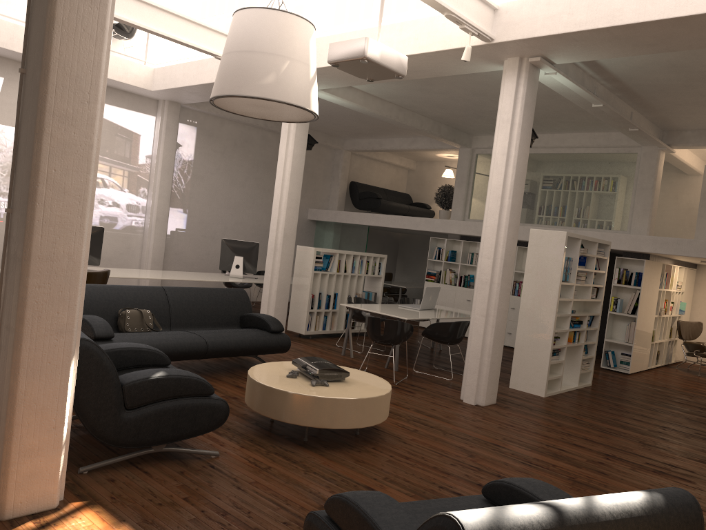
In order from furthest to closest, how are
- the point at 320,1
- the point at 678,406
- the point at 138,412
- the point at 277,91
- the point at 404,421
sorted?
the point at 320,1 > the point at 678,406 > the point at 404,421 > the point at 277,91 > the point at 138,412

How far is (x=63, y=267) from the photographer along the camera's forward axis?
418 cm

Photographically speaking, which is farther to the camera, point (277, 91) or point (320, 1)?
point (320, 1)

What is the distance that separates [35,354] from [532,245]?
800cm

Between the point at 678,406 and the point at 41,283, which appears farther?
the point at 678,406

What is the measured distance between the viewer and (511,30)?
26.2 feet

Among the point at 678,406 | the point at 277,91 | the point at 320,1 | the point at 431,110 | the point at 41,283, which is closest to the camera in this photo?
the point at 41,283

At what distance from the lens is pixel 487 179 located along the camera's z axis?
16330 millimetres

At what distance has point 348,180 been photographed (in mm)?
20524

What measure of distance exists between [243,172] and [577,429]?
1198 centimetres

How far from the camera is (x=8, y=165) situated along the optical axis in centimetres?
1284

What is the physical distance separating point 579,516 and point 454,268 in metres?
14.1

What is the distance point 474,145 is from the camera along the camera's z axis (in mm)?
16449

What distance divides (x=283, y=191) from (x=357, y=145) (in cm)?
786

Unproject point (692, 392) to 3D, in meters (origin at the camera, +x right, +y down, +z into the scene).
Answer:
(6.67, 2.50, 12.00)

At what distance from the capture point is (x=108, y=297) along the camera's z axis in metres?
8.35

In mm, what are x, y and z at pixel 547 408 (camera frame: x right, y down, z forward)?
(2930, 2152, 9199)

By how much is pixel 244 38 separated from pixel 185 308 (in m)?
4.04

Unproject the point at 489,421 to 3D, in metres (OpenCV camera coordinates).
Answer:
(1.80, 2.06, 8.07)

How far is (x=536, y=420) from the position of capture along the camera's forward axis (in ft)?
27.5

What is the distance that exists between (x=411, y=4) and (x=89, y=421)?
342 inches

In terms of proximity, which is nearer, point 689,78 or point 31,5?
point 31,5

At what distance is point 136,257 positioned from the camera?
1521cm
